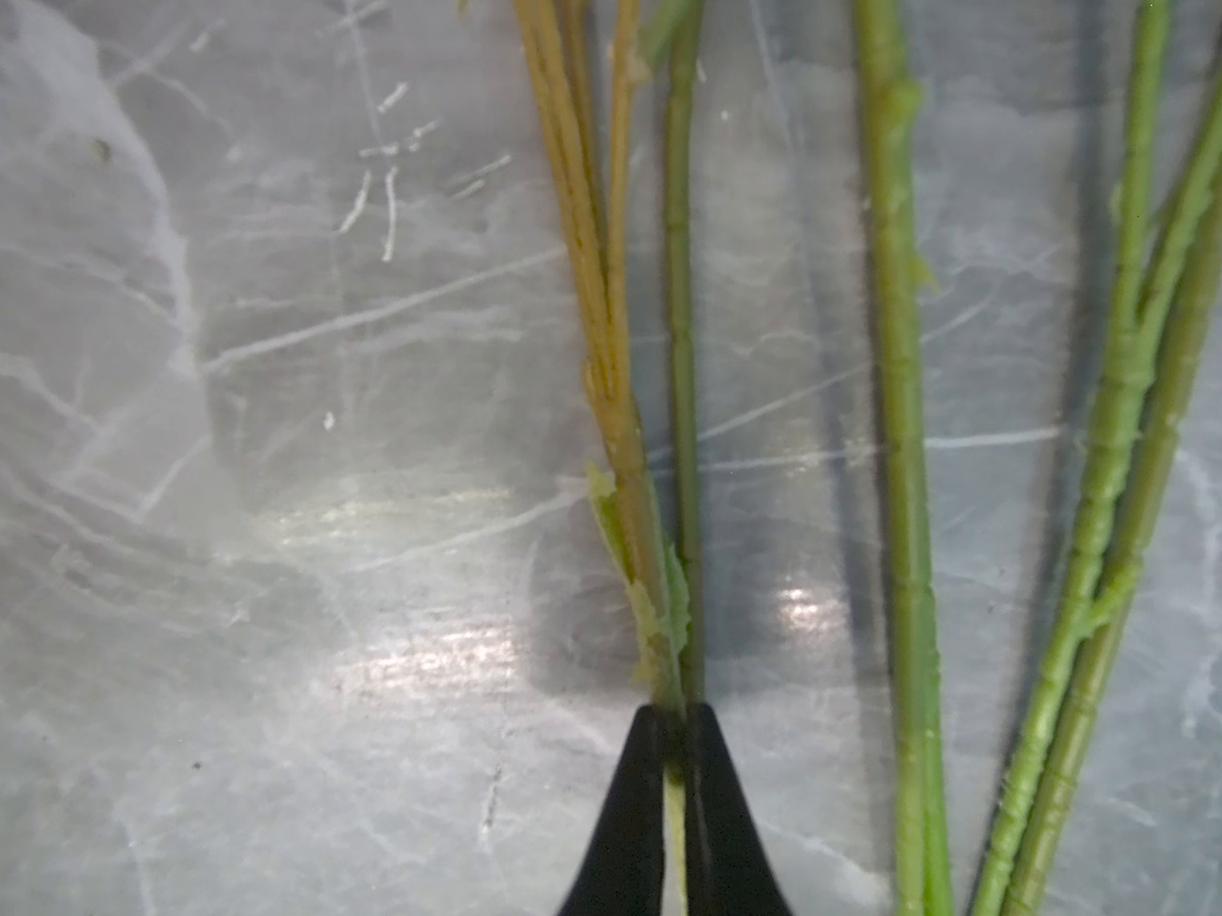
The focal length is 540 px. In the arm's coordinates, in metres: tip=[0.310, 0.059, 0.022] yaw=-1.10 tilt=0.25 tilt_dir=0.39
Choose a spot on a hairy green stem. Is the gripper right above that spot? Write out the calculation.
Hairy green stem: pixel (892, 95)
Spot straight below the gripper: (666, 694)
Offset right in the picture ≈ 0.035 m
Offset up in the picture ≈ 0.098 m
Picture right, in the arm's axes = (cos(yaw), sin(yaw)) = (cos(-1.10), sin(-1.10)) = (0.454, -0.891)
Picture up, in the arm's axes = (-sin(yaw), cos(yaw)) = (0.891, 0.454)
Move = offset right · picture right + offset up · picture up = 0.035 · (0.454, -0.891) + 0.098 · (0.891, 0.454) = (0.103, 0.013) m
New position = tip + move = (0.310, 0.059) + (0.103, 0.013) = (0.413, 0.072) m
Length of the move = √(0.103² + 0.013²) = 0.104 m
Lined up (within 0.02 m)? 0.104 ≥ 0.02, so no
